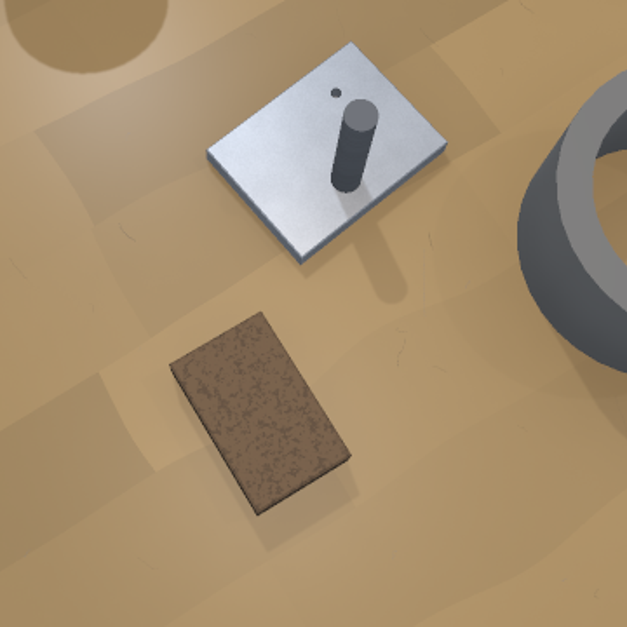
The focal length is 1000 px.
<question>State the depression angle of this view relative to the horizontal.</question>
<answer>74 degrees</answer>
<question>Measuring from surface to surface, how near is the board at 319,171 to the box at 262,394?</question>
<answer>0.025 m</answer>
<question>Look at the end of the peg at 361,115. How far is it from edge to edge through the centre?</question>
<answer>0.011 m</answer>
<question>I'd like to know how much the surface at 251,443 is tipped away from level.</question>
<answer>0 degrees</answer>
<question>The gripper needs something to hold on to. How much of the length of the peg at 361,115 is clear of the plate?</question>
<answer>0.050 m</answer>
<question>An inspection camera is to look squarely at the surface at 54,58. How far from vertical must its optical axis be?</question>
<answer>0 degrees</answer>
